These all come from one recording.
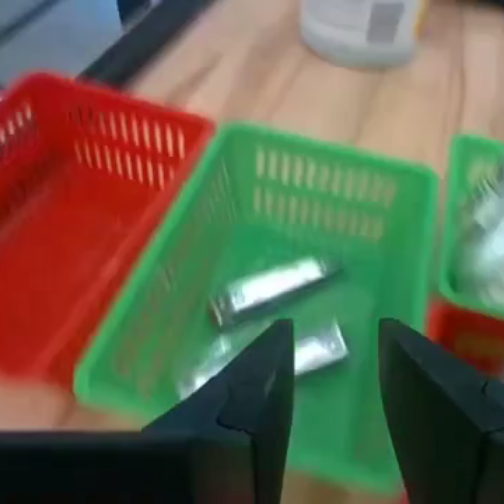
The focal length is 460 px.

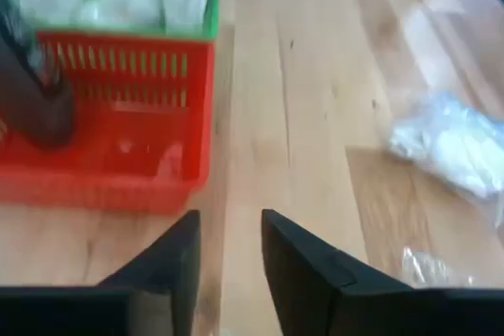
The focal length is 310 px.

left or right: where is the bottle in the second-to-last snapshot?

right

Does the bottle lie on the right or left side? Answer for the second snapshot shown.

left

